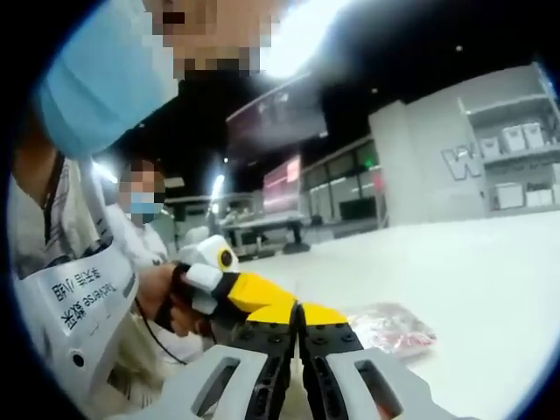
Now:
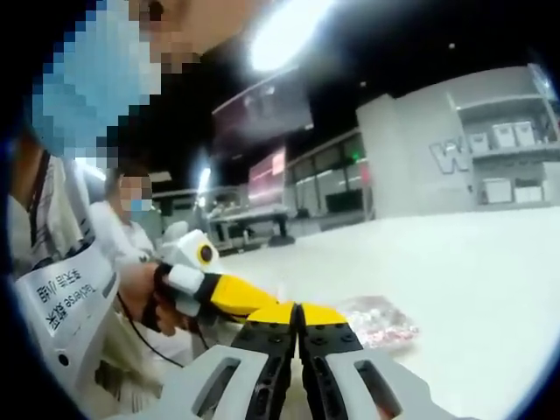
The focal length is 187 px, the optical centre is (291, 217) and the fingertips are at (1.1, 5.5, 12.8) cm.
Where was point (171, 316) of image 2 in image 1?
[185, 317]
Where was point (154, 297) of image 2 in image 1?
[170, 297]
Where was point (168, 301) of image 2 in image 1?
[184, 302]
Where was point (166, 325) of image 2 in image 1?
[180, 326]
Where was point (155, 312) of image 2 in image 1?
[169, 313]
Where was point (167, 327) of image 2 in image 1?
[180, 328]
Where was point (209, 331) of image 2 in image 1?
[225, 336]
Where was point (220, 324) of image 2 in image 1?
[236, 329]
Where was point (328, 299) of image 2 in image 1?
[345, 306]
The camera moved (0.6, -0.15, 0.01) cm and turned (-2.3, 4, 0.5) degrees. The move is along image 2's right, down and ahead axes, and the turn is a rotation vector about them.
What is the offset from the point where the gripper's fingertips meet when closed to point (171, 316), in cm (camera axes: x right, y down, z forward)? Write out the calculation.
In image 1: (185, 317)
Lens distortion: too large to triangulate
Depth ≈ 13.7 cm
Right of the camera ≈ -11.9 cm
Down from the camera ≈ 9.8 cm
From the fingertips = (right, down, depth) - fingertips = (-11.9, 9.8, 13.7) - (1.1, 5.5, 12.8) = (-13.0, 4.3, 0.9) cm
If I closed now, would that point be between the fingertips? no
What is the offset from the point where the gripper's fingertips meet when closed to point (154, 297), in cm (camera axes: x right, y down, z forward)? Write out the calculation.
In image 1: (170, 297)
Lens distortion: too large to triangulate
Depth ≈ 13.7 cm
Right of the camera ≈ -13.8 cm
Down from the camera ≈ 8.0 cm
From the fingertips = (right, down, depth) - fingertips = (-13.8, 8.0, 13.7) - (1.1, 5.5, 12.8) = (-14.9, 2.5, 0.9) cm
If I closed now, would that point be between the fingertips? no
